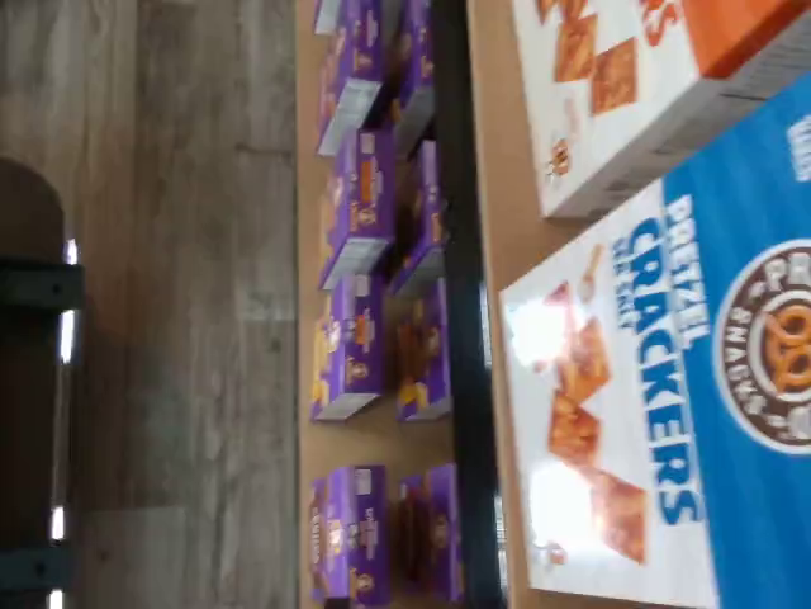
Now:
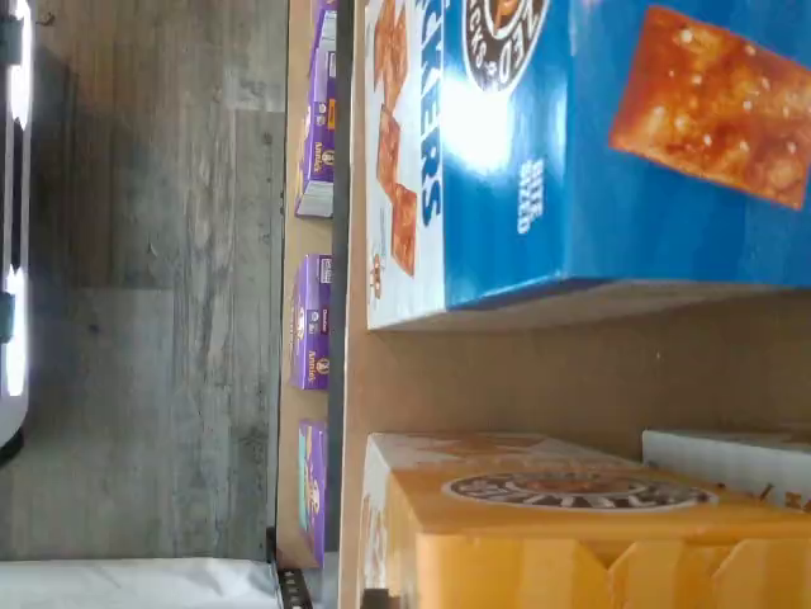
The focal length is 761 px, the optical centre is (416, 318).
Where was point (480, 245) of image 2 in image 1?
[792, 572]
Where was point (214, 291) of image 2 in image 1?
[226, 503]
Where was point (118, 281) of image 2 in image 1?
[129, 502]
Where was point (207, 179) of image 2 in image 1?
[218, 390]
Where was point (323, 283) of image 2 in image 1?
[360, 494]
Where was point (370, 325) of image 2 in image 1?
[537, 586]
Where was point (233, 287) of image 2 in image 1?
[246, 497]
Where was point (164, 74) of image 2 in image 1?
[175, 293]
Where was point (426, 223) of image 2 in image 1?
[668, 523]
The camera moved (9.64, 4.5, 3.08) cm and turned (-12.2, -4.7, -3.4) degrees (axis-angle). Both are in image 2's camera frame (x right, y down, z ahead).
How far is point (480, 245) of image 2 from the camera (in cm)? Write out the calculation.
Match in image 1: (792, 572)
Lens distortion: small
Corrected for the turn = (792, 572) rotated by (12.2, 4.7, 3.4) degrees = (840, 432)
Parallax in x = 840 - 480 = 360 px
Pixels from centre = 840 - 416 = 424 px
Depth = (focal length · move right - pixels from centre · move ahead) / parallax = (761 · 9.64 - 424 · 3.08) / 360 = (7336.04 - 1305.92) / 360 = 6030.12 / 360 = 16.8 cm
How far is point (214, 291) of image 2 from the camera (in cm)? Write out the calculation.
Match in image 1: (226, 503)
Lens distortion: small
Corrected for the turn = (226, 503) rotated by (12.2, 4.7, 3.4) degrees = (290, 327)
Parallax in x = 290 - 214 = 76 px
Pixels from centre = 290 - 416 = -126 px
Depth = (focal length · move right - pixels from centre · move ahead) / parallax = (761 · 9.64 - (-126) · 3.08) / 76 = (7336.04 - (-388.08)) / 76 = 7724.12 / 76 = 101.6 cm
